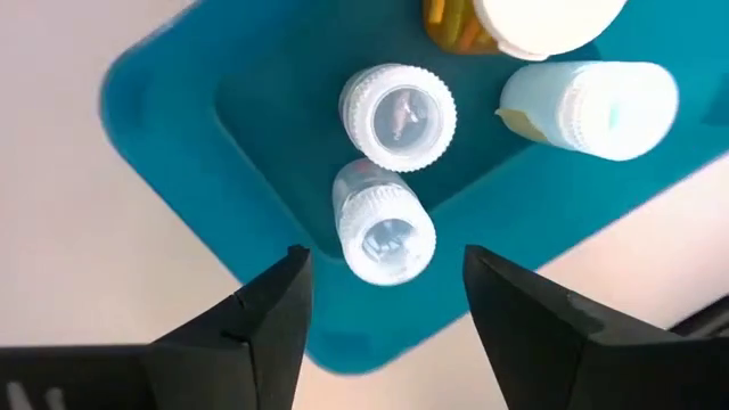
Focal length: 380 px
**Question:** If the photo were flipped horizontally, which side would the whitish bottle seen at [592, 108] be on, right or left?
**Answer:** left

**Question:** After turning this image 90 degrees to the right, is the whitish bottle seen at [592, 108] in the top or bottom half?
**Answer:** bottom

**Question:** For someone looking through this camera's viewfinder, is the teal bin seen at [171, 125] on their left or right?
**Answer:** left

